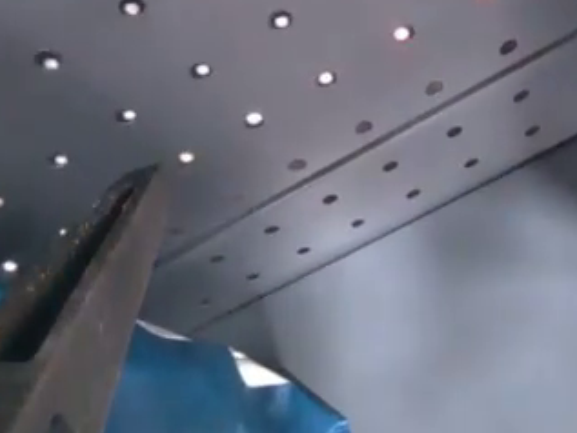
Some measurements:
Tell me if the perforated back panel at (228, 13) is nearer to the camera than 27 centimetres.
1. Yes 2. No
1
Compared with the point at (2, 226), is the point at (341, 281) closer to the camera?
1. No 2. Yes
1
Is the point at (28, 175) nearer the camera than the point at (84, 388), or is it the reverse?
1. the point at (84, 388) 2. the point at (28, 175)
1
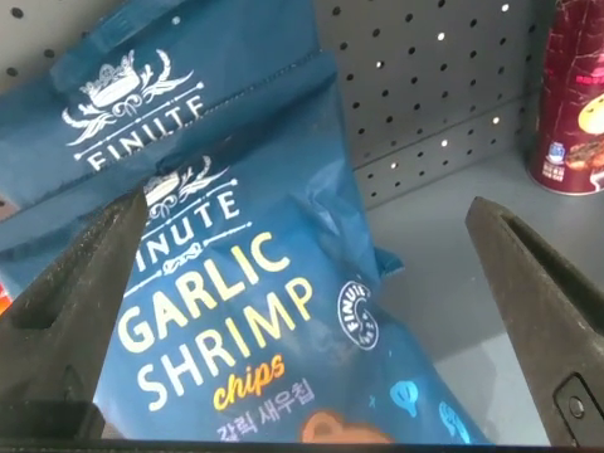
Tell me if the point at (155, 91) is nearer to the camera than 14 centimetres.
1. Yes 2. No
2
Is the point at (151, 258) nearer the camera than the point at (23, 74), or is it the reverse?
1. the point at (151, 258) 2. the point at (23, 74)
1
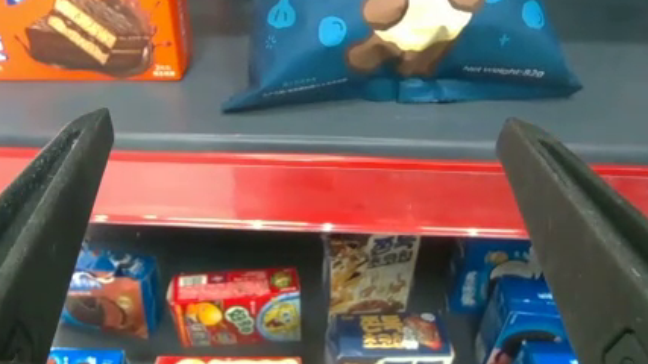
Tell me if the point at (615, 166) is nearer to the camera than 50 centimetres.
1. No 2. Yes
2
Is the point at (522, 3) nearer the camera than the point at (442, 360), or is it the reverse?
1. the point at (442, 360) 2. the point at (522, 3)
2
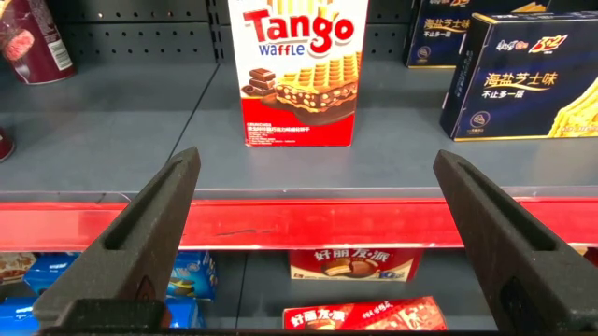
Tell me if the wafer box at (298, 69) is nearer to the camera than 40 centimetres.
1. No 2. Yes
2
Is the point at (387, 236) nearer the camera than the point at (487, 274), or is it the reverse?
1. the point at (387, 236) 2. the point at (487, 274)
2
